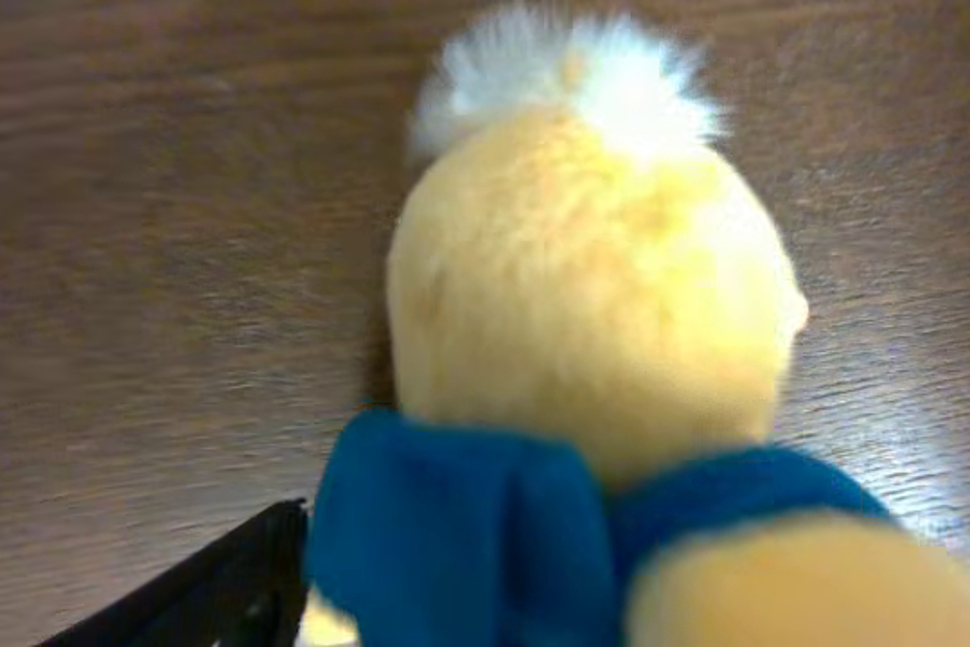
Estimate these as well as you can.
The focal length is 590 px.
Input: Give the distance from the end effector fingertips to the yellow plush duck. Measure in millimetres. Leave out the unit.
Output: 38
